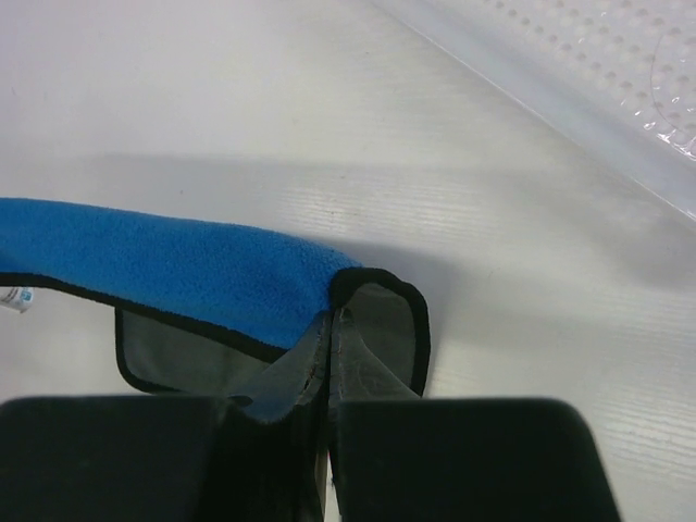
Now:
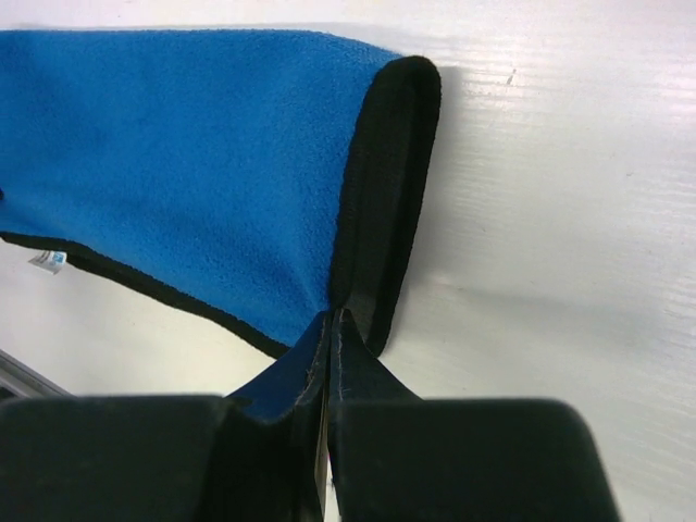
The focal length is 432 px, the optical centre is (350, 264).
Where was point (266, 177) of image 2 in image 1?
hidden
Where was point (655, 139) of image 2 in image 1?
[561, 321]
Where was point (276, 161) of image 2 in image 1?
hidden
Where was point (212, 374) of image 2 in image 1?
hidden
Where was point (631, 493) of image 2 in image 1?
out of view
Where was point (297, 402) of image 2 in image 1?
on the gripper
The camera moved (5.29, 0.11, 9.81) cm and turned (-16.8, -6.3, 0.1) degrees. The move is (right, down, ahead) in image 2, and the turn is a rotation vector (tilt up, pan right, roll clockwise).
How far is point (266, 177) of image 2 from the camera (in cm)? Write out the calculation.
Match in image 1: hidden, so can't triangulate
Estimated depth ≈ 17.1 cm
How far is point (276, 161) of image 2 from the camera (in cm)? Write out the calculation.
Match in image 1: hidden, so can't triangulate
Estimated depth ≈ 16.6 cm
